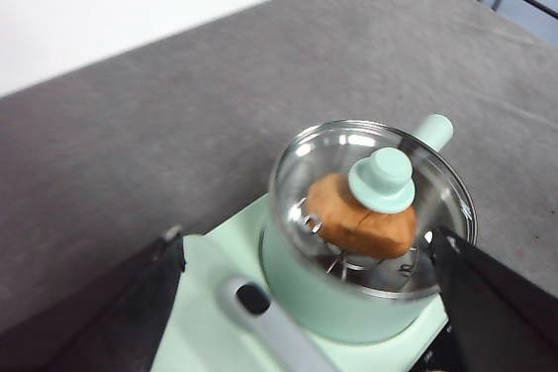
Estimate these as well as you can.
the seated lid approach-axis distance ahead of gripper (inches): 6.7
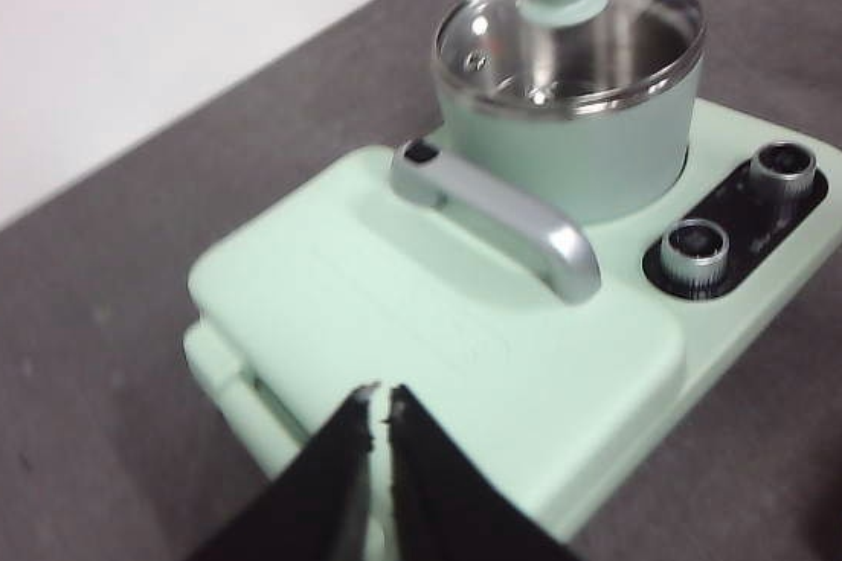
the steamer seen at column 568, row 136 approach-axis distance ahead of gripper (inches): 10.6
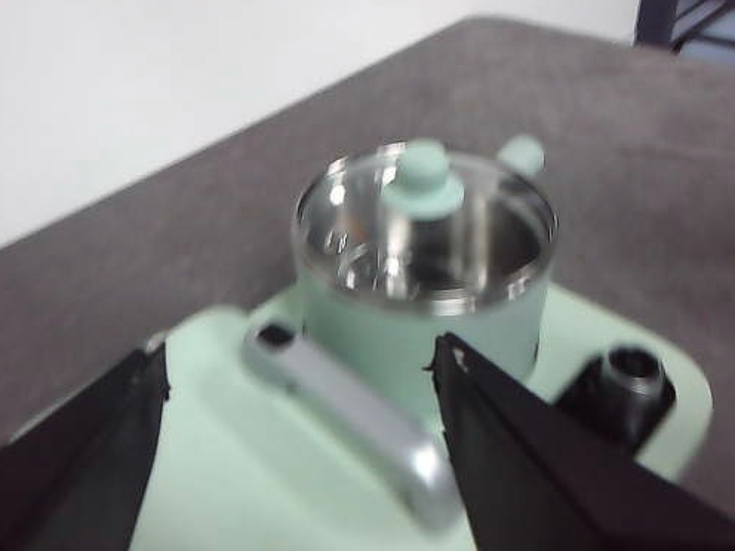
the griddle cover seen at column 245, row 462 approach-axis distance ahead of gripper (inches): 6.8
